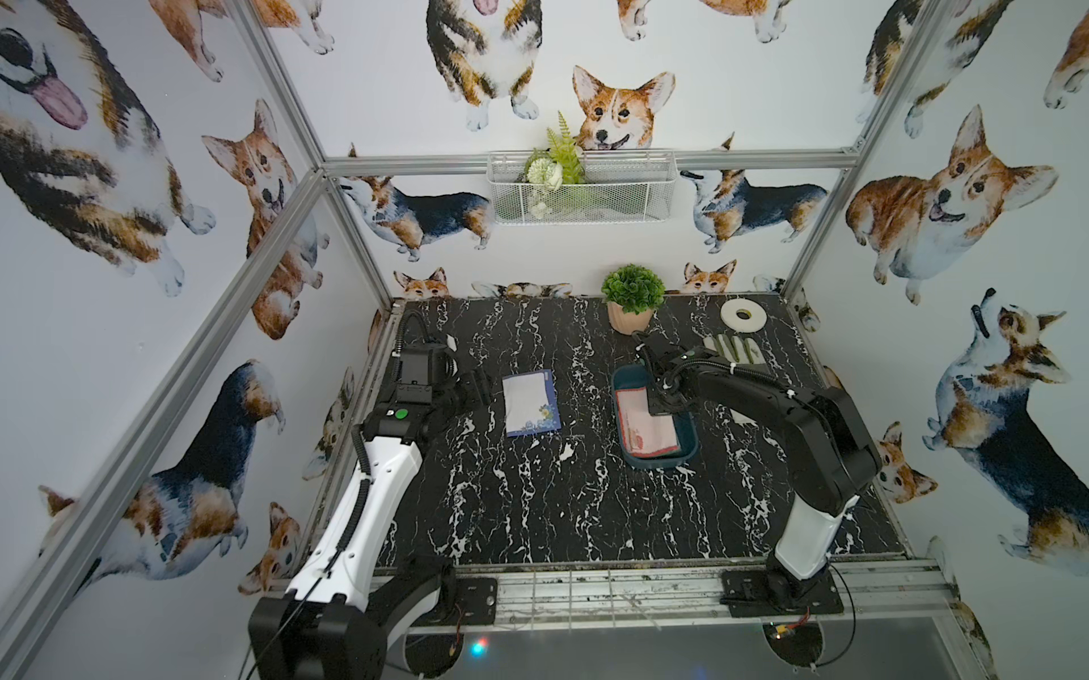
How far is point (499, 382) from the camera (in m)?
1.056
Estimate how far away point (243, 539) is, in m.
0.707
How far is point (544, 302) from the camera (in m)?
1.242
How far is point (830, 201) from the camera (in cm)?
103.6
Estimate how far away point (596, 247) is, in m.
1.142
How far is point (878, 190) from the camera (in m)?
0.924
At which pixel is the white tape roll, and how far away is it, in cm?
(739, 315), 118.9 cm
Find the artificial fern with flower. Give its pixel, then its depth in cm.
(547, 169), 83.2 cm
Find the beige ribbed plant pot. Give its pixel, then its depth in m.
(630, 323), 1.107 m
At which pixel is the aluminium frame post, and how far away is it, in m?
(299, 119), 0.847 m
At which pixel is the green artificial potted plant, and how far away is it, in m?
(631, 293), 1.013 m
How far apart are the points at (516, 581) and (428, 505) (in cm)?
23.1
